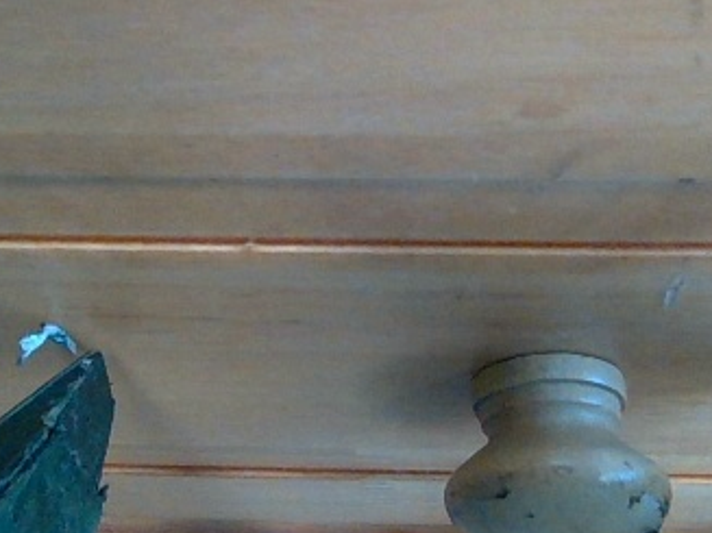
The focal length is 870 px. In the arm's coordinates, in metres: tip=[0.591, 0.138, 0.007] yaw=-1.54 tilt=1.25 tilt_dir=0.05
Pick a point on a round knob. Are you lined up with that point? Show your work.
Round knob: pixel (556, 455)
Where the gripper would land if lowered vertically: (454, 373)
Offset right in the image ≈ 0.011 m
Offset up in the image ≈ -0.010 m
Image right, in the arm's axes = (cos(yaw), sin(yaw)) = (cos(-1.54), sin(-1.54)) = (0.031, -1.000)
Image up, in the arm's axes = (-sin(yaw), cos(yaw)) = (1.000, 0.031)
Move = offset right × image right + offset up × image up = 0.011 × (0.031, -1.000) + (-0.010) × (1.000, 0.031) = (-0.010, -0.011) m
New position = tip + move = (0.591, 0.138) + (-0.010, -0.011) = (0.581, 0.127) m
Distance to move = √((-0.010)² + (-0.011)²) = 0.015 m
Lined up (within 0.02 m)? 0.015 < 0.02, so yes
